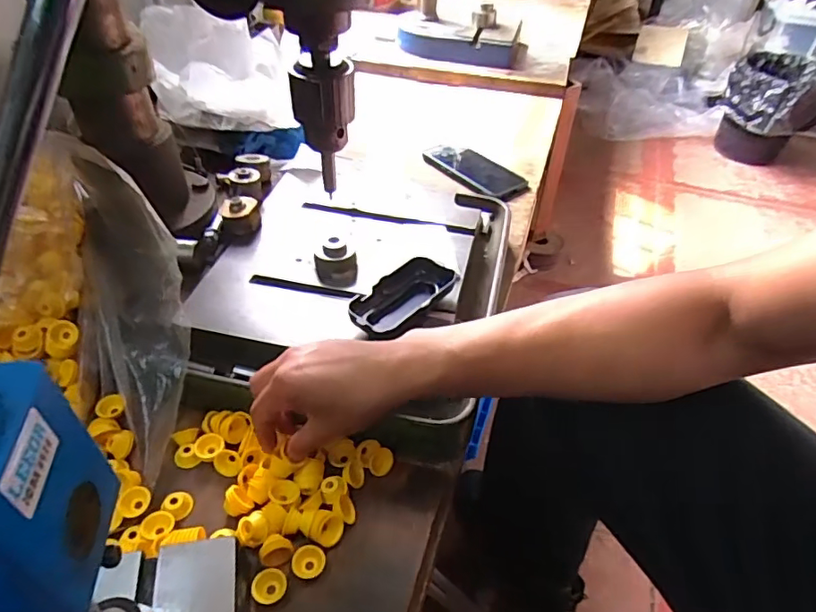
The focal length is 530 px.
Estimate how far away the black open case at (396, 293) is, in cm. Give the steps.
Endpoints: (363, 335), (451, 269)
Real span ≈ 10.4 cm
Apparent span = √((451 − 363)² + (335 − 269)²) = 110 px
Depth = focal length × real span / apparent span = 530 × 10.4 / 110 = 50.1 cm
